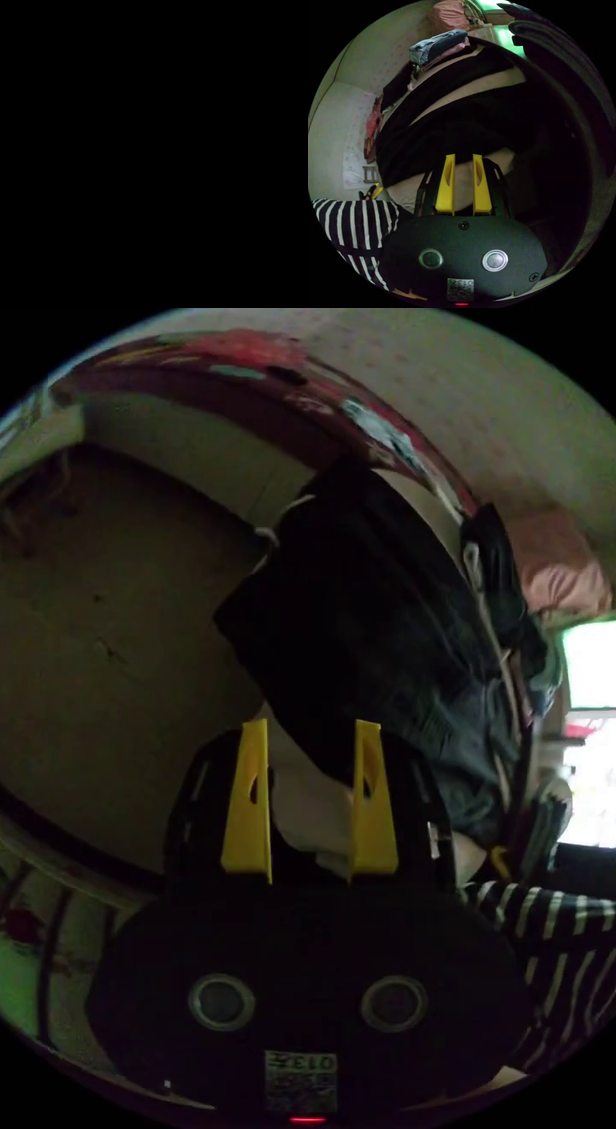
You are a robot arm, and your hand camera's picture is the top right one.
the bed @ column 488, row 79 camera depth:
21.7 centimetres
pixel column 462, row 88-pixel column 419, row 101 closer to camera:
pixel column 462, row 88
line length pixel column 462, row 97 to the bed @ column 488, row 79:
10.1 centimetres
closest between pixel column 406, row 185 and pixel column 438, row 97:
pixel column 438, row 97
more distant of pixel column 462, row 97 / pixel column 448, row 76:
pixel column 448, row 76
pixel column 419, row 101 ↔ pixel column 448, row 76 distance:
17.4 centimetres
pixel column 492, row 77 depth (from camera):
21.2 centimetres
